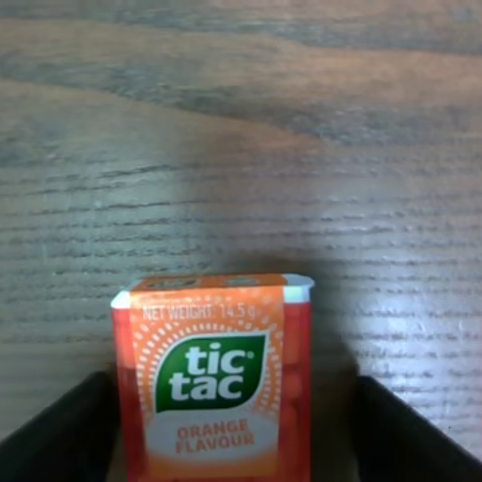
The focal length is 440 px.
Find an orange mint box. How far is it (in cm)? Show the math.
Position in the image: (212, 330)
Edge pixels: (118, 378), (308, 378)
Apparent span = 308 - 118 = 190 px
Physical span: about 3.5 cm
Depth = focal length * physical span / apparent span = 440 * 3.5 / 190 = 8.1 cm
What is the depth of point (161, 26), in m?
0.090
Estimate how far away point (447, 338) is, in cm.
9.4
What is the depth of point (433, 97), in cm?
9.0
